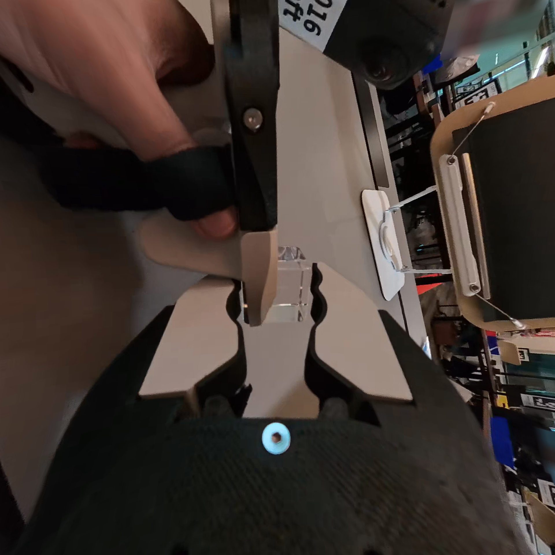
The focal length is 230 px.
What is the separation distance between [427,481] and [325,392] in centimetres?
3.2

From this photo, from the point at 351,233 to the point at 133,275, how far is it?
33.4 centimetres

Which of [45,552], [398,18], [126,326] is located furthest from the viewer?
[126,326]

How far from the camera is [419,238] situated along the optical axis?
410.4cm

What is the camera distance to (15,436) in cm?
10.4

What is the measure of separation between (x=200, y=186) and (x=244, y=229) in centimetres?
2.2

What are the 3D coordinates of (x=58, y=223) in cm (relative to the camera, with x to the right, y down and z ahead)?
(-11.7, -2.9, 12.4)

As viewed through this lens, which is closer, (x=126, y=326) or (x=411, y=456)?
(x=411, y=456)

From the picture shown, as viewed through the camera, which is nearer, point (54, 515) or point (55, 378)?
point (54, 515)

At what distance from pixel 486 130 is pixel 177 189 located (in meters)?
0.443

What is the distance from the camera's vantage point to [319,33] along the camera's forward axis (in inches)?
4.54

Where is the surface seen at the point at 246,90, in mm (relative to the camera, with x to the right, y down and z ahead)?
(-10, -58, 73)

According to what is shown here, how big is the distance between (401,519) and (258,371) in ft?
0.588

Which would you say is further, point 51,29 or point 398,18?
point 398,18

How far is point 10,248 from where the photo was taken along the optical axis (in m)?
0.111

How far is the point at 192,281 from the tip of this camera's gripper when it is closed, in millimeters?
71

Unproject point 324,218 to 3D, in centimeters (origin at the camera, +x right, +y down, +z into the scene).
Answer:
(6.7, -8.4, 33.3)

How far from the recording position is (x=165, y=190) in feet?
0.271

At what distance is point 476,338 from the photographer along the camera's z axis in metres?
3.716

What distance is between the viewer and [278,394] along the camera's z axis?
0.737 feet

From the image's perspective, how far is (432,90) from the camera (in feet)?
4.939

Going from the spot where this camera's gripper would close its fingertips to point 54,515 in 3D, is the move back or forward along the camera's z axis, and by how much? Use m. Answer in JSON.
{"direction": "back", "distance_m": 0.103}

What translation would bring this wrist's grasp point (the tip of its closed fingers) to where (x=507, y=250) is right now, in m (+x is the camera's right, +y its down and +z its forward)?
(0.330, -0.032, 0.188)

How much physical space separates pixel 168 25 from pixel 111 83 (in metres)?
0.037

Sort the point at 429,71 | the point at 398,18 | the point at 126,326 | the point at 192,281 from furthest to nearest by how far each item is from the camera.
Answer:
the point at 429,71 > the point at 192,281 > the point at 126,326 > the point at 398,18

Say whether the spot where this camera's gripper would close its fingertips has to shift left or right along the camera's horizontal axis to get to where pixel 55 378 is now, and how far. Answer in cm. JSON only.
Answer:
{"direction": "left", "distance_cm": 11.0}

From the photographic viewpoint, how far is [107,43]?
0.069 m
